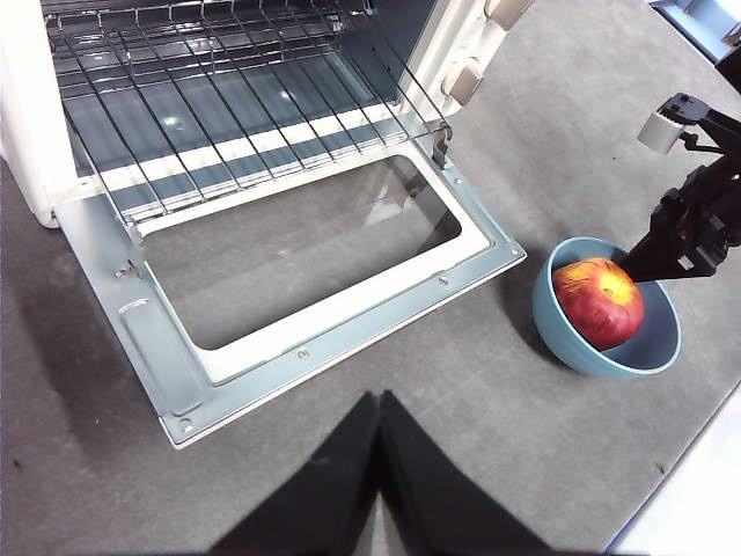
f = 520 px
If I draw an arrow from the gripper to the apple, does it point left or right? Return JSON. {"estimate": "right"}
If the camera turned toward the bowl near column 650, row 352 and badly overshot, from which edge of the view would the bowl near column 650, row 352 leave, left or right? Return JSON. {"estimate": "left"}
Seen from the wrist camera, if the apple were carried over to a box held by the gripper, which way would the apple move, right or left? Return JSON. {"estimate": "left"}
